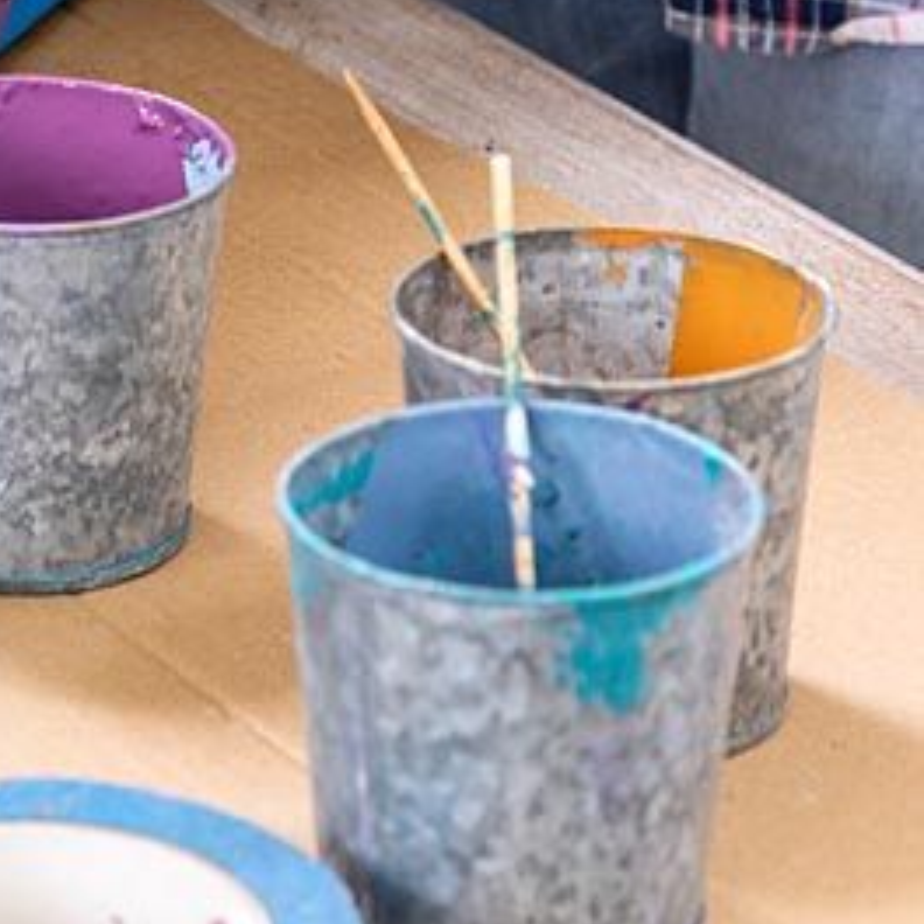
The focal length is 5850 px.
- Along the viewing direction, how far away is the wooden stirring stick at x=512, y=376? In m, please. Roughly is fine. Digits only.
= 1.1
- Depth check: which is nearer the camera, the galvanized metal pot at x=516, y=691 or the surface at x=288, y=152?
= galvanized metal pot at x=516, y=691
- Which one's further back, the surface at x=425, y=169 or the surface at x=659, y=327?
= surface at x=425, y=169
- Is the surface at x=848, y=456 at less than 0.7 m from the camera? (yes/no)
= no
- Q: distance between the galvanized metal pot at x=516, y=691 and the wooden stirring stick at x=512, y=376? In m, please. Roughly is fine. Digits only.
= 0.1
